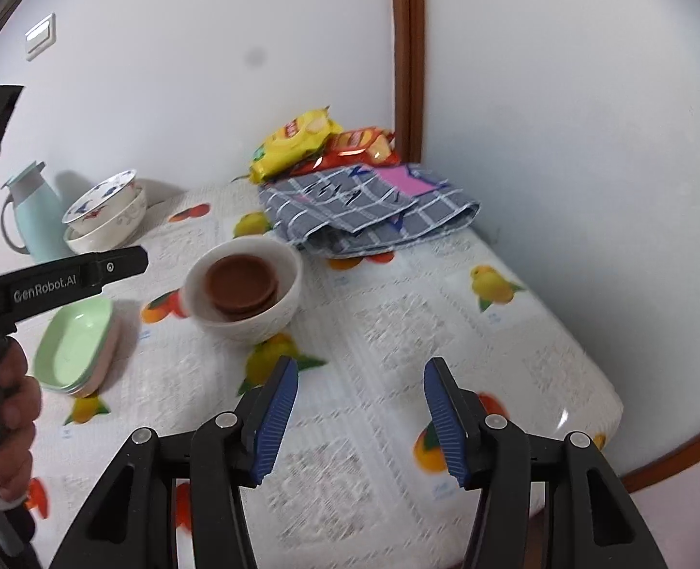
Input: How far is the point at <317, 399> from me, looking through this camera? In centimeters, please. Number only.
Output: 23.7
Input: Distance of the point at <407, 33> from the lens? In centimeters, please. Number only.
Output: 46.9
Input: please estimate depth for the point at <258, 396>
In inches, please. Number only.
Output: 3.5
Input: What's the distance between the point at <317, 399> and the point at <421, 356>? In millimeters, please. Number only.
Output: 100
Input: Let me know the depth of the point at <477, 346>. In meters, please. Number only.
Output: 0.257
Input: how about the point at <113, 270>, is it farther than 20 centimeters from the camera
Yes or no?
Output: no
